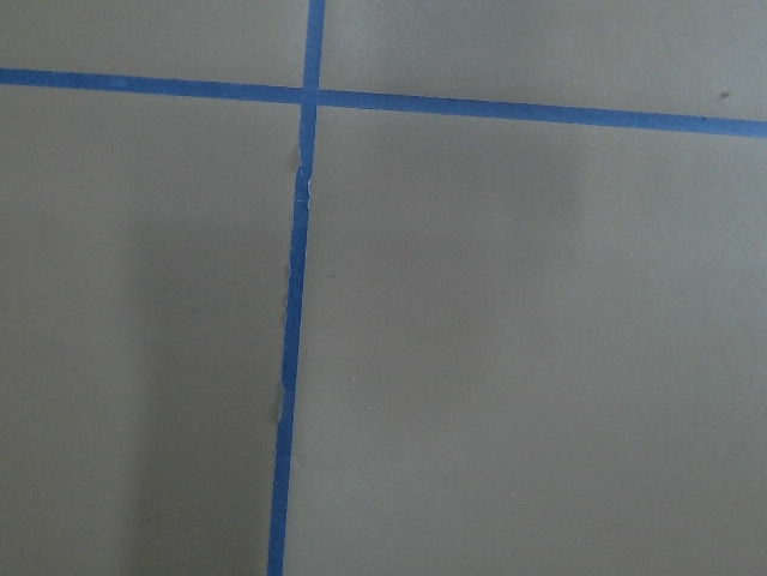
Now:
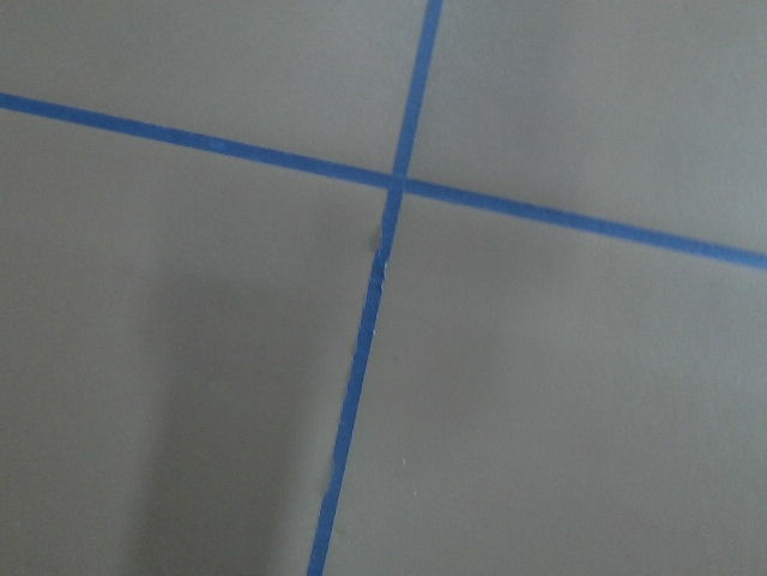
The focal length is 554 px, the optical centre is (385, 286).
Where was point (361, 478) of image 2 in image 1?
[313, 400]
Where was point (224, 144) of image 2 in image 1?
[126, 81]
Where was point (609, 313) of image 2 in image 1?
[545, 201]
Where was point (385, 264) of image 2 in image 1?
[308, 182]
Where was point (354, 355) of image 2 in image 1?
[289, 279]
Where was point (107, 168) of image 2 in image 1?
[12, 123]
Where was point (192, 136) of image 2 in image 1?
[92, 77]
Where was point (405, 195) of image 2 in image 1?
[319, 107]
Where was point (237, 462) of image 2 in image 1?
[187, 400]
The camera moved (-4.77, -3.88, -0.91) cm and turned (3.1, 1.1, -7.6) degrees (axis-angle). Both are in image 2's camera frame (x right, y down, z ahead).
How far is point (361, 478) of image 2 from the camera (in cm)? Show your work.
Match in image 1: (313, 400)
Lens distortion: small
Corrected for the turn = (313, 400) rotated by (-3.1, -1.1, 7.6) degrees = (285, 420)
Disparity in x = 285 - 361 = -76 px
Pixels from centre = 285 - 385 = -100 px
Depth = (focal length * move right - pixels from centre * move ahead) / disparity = (554 * (-4.77) - (-100) * (-0.91)) / (-76) = (-2642.58 - 91) / (-76) = -2733.58 / (-76) = 36.0 cm
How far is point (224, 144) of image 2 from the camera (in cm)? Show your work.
Match in image 1: (126, 81)
Lens distortion: small
Corrected for the turn = (126, 81) rotated by (-3.1, -1.1, 7.6) degrees = (145, 80)
Disparity in x = 145 - 224 = -79 px
Pixels from centre = 145 - 385 = -240 px
Depth = (focal length * move right - pixels from centre * move ahead) / disparity = (554 * (-4.77) - (-240) * (-0.91)) / (-79) = (-2642.58 - 218.4) / (-79) = -2860.98 / (-79) = 36.2 cm
